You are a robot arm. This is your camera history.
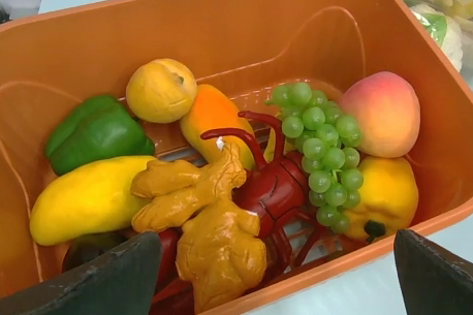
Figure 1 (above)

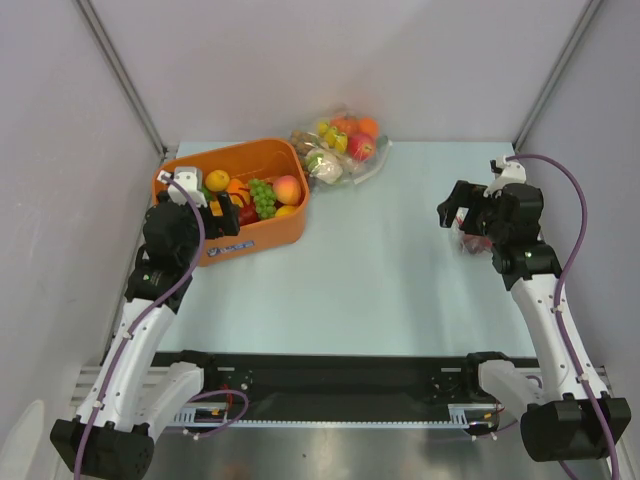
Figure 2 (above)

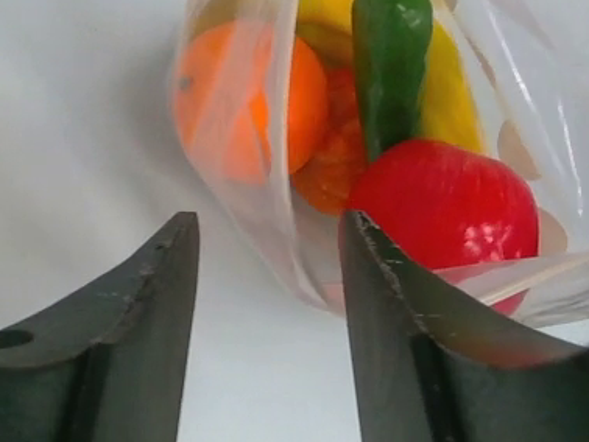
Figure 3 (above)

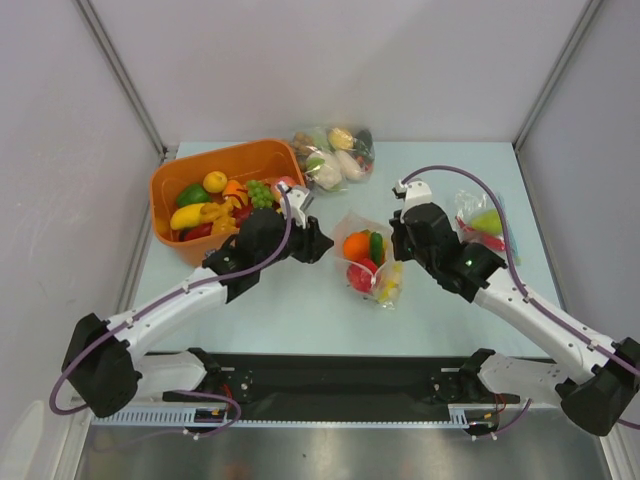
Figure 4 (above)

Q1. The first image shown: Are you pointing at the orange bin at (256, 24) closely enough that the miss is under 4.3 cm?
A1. no

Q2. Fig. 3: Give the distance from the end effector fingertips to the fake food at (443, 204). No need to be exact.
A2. 10 cm

